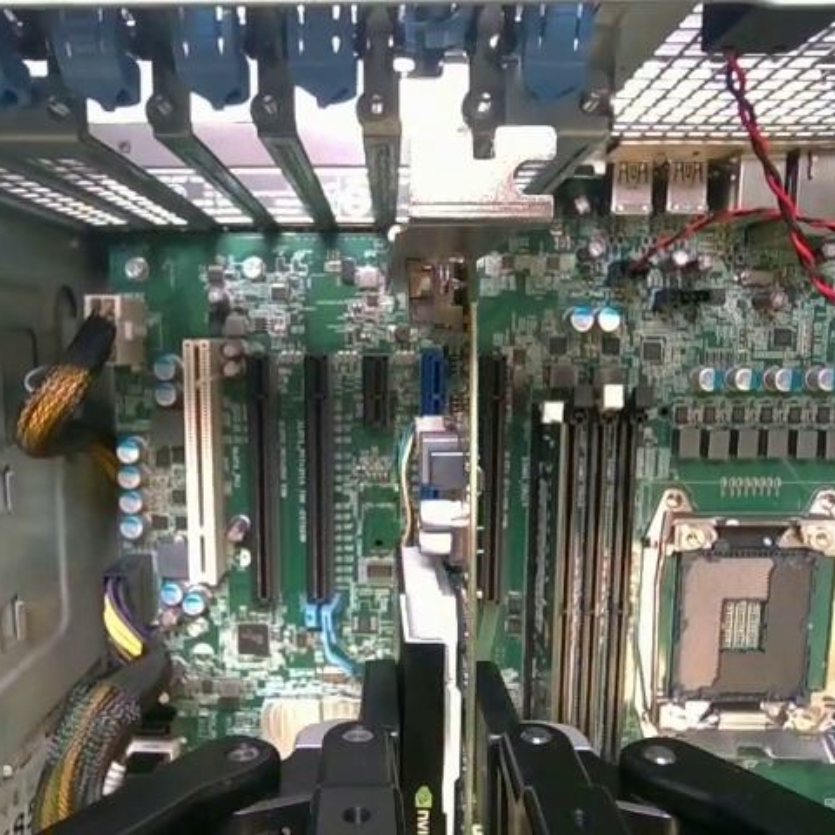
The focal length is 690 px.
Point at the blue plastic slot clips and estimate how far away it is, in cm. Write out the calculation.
Location: (209, 53)
Edges: (177, 62), (242, 51)
Span in pixels = √((242 - 177)² + (62 - 51)²) = 66 px
Real span ≈ 1.1 cm
Depth = focal length · real span / span in pixels = 690 · 1.1 / 66 = 11.5 cm
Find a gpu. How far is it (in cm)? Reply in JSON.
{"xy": [425, 599], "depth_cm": 12.9}
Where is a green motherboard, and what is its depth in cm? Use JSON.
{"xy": [728, 347], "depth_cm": 24.1}
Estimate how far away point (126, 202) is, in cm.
19.2
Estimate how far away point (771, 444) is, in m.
0.237
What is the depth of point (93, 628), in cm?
24.4
